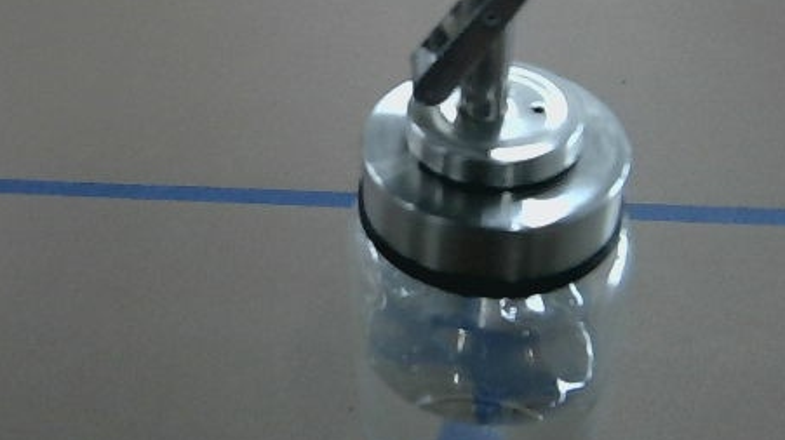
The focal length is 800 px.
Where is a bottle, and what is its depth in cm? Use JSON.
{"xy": [491, 237], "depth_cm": 13.8}
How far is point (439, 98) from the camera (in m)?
0.143
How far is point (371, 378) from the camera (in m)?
0.182
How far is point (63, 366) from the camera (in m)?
0.316
